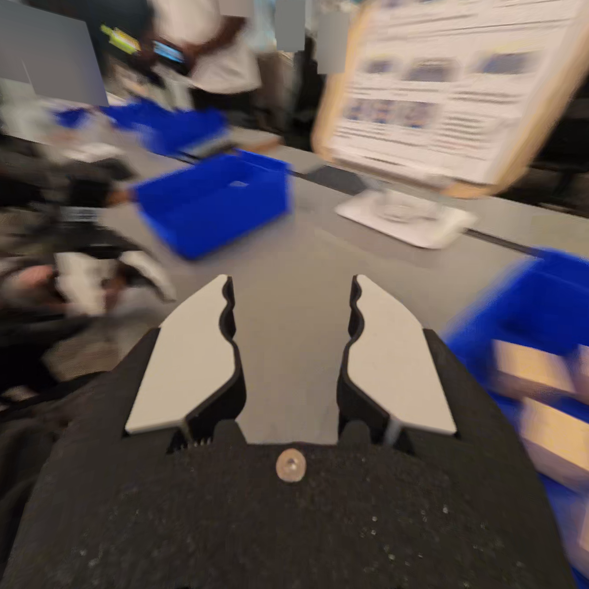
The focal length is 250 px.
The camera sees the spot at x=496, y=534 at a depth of 41 millimetres.
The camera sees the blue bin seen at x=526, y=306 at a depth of 293 millimetres.
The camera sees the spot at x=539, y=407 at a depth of 209 millimetres.
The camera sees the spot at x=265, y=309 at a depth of 379 millimetres.
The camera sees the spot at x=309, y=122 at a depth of 1605 millimetres.
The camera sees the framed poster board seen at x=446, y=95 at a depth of 334 millimetres.
